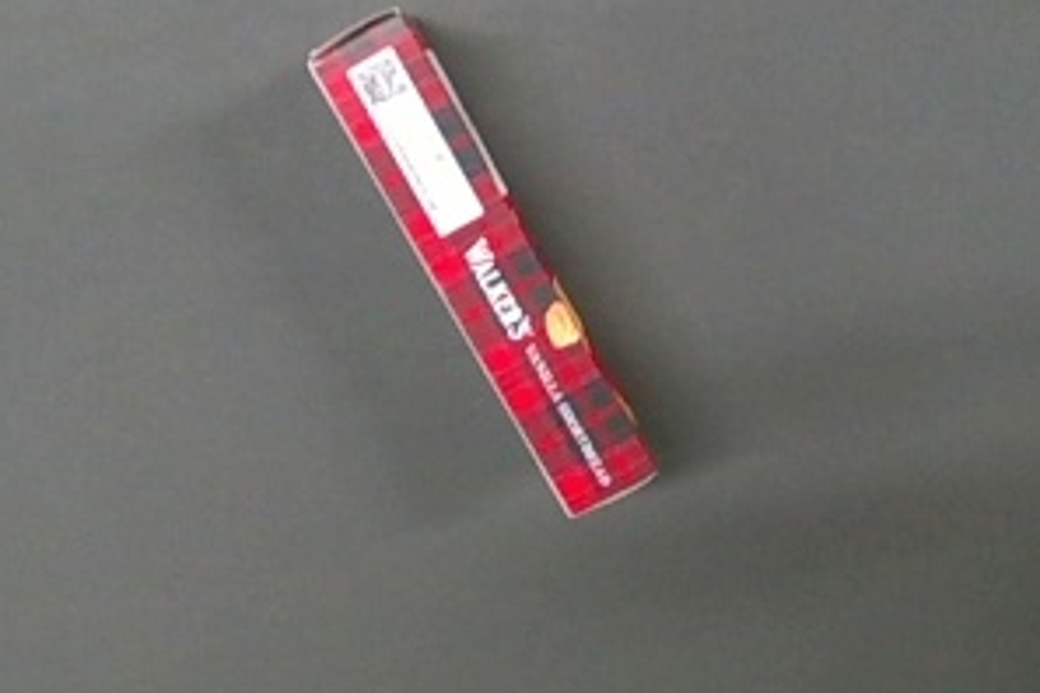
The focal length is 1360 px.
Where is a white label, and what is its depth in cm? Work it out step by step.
Location: (397, 106)
Edge pixels: (368, 57), (463, 225)
Size in the image = √((463 - 368)² + (225 - 57)²) = 193 px
True size ≈ 7.4 cm
Distance = focal length × true size / size in the image = 1360 × 7.4 / 193 = 52.1 cm
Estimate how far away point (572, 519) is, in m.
0.67
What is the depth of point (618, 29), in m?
0.61
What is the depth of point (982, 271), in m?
0.64
